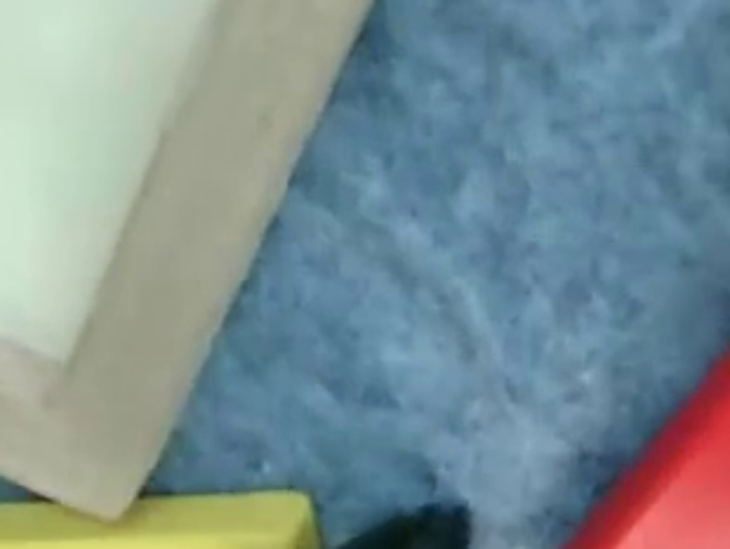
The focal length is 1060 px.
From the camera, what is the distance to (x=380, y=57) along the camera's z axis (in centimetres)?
9.7

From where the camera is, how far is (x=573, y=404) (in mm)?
107

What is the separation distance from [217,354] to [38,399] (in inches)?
0.67

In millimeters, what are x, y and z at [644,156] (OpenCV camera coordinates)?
(26, -11, 96)

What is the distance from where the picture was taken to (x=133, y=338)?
0.10 m

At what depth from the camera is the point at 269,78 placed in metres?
0.09

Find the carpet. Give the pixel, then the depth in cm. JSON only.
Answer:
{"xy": [655, 154], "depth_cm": 9.6}

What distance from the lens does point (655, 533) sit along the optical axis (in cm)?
10.1

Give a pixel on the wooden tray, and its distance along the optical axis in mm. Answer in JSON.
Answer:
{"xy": [255, 107], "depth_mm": 92}

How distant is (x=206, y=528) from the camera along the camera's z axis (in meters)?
0.11

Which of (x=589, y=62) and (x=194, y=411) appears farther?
(x=194, y=411)

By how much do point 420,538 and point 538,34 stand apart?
0.05 metres

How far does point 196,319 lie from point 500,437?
33 millimetres

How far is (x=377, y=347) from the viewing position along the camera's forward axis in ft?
0.36

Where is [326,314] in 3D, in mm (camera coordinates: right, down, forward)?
(-4, 4, 109)

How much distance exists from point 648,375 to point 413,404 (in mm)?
25

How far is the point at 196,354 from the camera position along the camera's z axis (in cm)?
10.3
